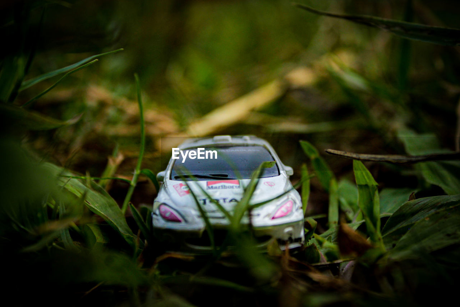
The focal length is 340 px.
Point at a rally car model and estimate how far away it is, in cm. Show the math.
Location: (226, 189)
Endpoints: (157, 195), (298, 195)
Apparent size = 298 - 157 = 141 px
Real size ≈ 2.8 cm
Depth = focal length · real size / apparent size = 340 · 2.8 / 141 = 6.8 cm
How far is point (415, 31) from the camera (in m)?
0.079
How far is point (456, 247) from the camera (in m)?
0.059
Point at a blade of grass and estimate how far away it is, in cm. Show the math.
Location: (141, 149)
Endpoints: (124, 213), (136, 73)
Apparent size = √((136 - 124)² + (213 - 73)²) = 141 px
Real size ≈ 3.3 cm
Depth = focal length · real size / apparent size = 340 · 3.3 / 141 = 8.0 cm
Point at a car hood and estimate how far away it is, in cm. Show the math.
Location: (222, 192)
Endpoints: (159, 195), (291, 187)
Apparent size = √((291 - 159)² + (195 - 187)²) = 132 px
Real size ≈ 2.6 cm
Depth = focal length · real size / apparent size = 340 · 2.6 / 132 = 6.7 cm
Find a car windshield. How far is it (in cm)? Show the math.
Location: (223, 163)
Endpoints: (172, 166), (274, 160)
Apparent size = √((274 - 172)² + (166 - 160)²) = 102 px
Real size ≈ 2.4 cm
Depth = focal length · real size / apparent size = 340 · 2.4 / 102 = 8.0 cm
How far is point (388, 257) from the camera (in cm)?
5.9
